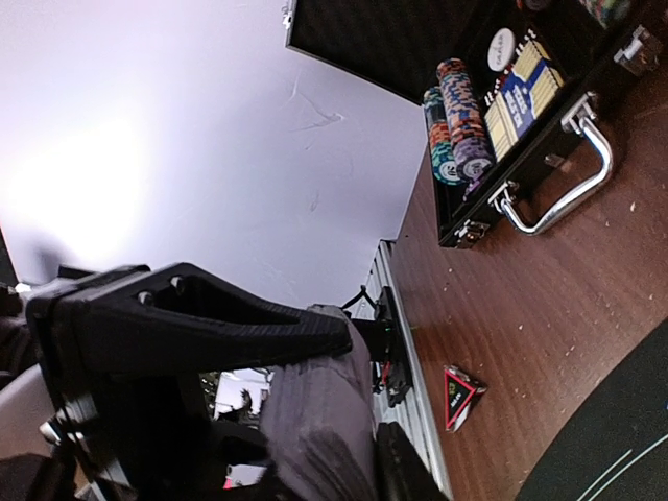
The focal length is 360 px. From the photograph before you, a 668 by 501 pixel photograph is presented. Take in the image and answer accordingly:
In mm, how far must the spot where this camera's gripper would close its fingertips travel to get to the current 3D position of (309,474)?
26

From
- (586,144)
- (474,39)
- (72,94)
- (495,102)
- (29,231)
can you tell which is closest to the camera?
(586,144)

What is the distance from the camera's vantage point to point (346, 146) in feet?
1.877

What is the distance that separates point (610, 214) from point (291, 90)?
0.478 m

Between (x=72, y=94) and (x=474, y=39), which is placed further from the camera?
(x=72, y=94)

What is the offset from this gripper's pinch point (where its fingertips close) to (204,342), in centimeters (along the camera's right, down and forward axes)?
(-3.8, -2.9, -0.3)

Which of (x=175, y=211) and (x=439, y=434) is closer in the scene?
(x=439, y=434)

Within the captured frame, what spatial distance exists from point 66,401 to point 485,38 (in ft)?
1.397

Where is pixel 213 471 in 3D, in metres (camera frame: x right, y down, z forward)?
(-0.051, 0.091, 0.118)

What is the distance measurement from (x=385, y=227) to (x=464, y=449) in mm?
446

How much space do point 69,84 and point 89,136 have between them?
0.358 ft

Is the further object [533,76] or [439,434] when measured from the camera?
[439,434]

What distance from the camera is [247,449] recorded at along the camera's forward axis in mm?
137

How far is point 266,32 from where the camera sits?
46.1 centimetres

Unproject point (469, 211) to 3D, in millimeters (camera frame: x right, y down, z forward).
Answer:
(111, -31, 288)

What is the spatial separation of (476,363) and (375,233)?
401mm

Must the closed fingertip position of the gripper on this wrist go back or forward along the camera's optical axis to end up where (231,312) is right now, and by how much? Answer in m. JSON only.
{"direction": "forward", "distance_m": 0.032}

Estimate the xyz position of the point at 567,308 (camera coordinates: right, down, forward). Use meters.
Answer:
(0.149, 0.040, 0.196)

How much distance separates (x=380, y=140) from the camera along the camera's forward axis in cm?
56.5

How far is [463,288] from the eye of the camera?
34.0cm

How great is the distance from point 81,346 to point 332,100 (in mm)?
522

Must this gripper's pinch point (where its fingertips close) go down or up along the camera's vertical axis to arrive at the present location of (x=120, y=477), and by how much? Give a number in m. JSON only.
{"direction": "down", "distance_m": 0.023}

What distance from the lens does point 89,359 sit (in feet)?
0.263

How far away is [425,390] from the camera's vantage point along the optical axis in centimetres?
38.2

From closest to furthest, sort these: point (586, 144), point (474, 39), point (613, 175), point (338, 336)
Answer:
1. point (338, 336)
2. point (613, 175)
3. point (586, 144)
4. point (474, 39)

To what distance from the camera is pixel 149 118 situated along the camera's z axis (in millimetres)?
522

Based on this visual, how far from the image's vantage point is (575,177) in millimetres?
201
